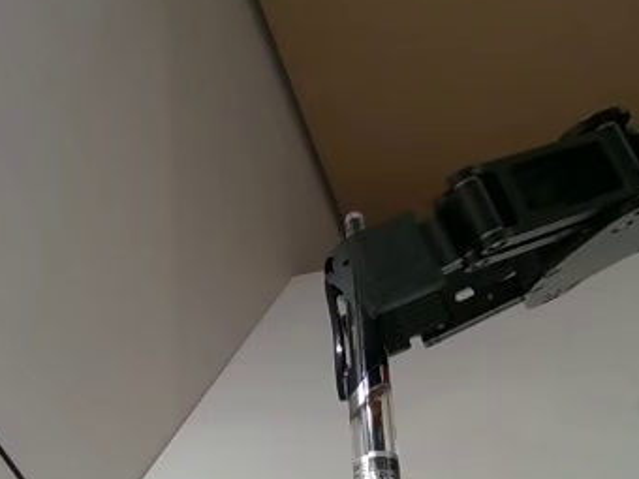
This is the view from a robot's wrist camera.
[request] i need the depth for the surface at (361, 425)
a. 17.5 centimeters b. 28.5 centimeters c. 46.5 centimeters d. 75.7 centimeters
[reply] a. 17.5 centimeters
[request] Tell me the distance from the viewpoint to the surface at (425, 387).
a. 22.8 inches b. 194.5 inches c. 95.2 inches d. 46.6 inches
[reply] a. 22.8 inches
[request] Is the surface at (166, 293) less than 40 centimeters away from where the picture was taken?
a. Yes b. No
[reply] b. No
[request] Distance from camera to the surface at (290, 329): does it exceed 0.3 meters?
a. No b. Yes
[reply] b. Yes
